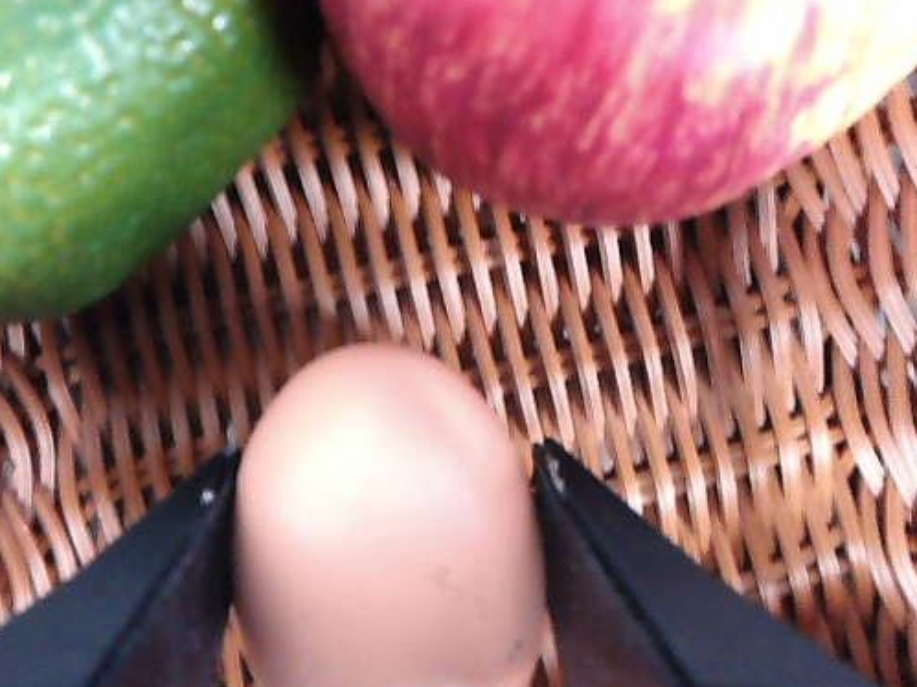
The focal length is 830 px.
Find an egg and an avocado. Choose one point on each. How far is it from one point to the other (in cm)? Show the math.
Egg: at (390, 555), depth ≈ 10.3 cm
Avocado: at (54, 32), depth ≈ 8.8 cm
Offset across the image ≈ 7.0 cm
Depth offset = 10.3 - 8.8 = 1.5 cm
Total distance = sqrt(offset across the image^2 + depth offset^2) = sqrt(7.0^2 + 1.5^2) = 7.2 cm
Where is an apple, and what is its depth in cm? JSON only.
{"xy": [605, 24], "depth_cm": 6.9}
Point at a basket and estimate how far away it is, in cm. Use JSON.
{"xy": [745, 362], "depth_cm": 13.5}
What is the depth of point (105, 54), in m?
0.091
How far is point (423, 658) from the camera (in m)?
0.103
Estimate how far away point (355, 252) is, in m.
0.140
